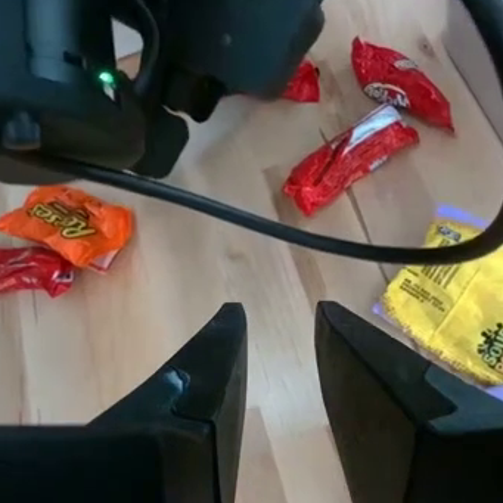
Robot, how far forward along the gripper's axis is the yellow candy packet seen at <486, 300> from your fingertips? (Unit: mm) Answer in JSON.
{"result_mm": 117}

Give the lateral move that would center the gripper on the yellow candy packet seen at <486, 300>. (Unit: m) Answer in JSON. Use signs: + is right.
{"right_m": 0.107}

